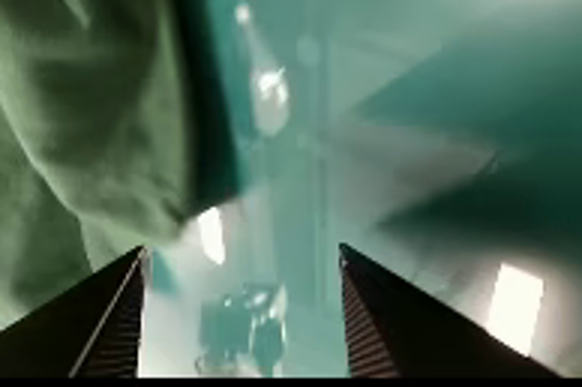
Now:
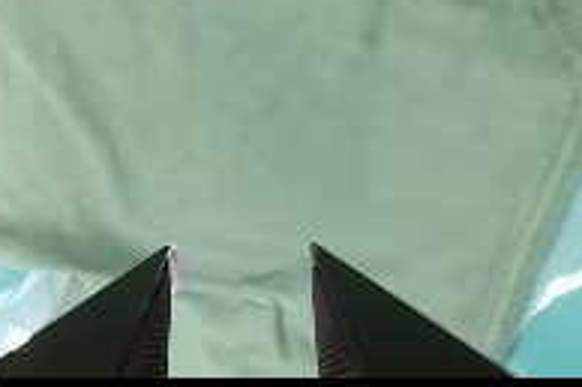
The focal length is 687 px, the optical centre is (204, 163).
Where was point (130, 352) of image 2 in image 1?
on the gripper
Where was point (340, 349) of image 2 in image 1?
on the gripper
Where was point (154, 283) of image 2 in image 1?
on the gripper
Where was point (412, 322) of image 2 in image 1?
on the gripper
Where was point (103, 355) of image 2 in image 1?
on the gripper
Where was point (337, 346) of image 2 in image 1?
on the gripper
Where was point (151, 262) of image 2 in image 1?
on the gripper
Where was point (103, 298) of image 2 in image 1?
on the gripper
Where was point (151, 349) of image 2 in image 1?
on the gripper
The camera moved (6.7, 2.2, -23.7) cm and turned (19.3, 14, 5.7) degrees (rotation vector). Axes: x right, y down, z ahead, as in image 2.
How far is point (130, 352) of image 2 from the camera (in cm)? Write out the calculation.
Same point in image 1: it moves with the camera, so can't triangulate
Depth by eye ≈ 12.5 cm
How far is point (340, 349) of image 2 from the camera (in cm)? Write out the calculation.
Same point in image 1: it moves with the camera, so can't triangulate
Depth by eye ≈ 13.5 cm
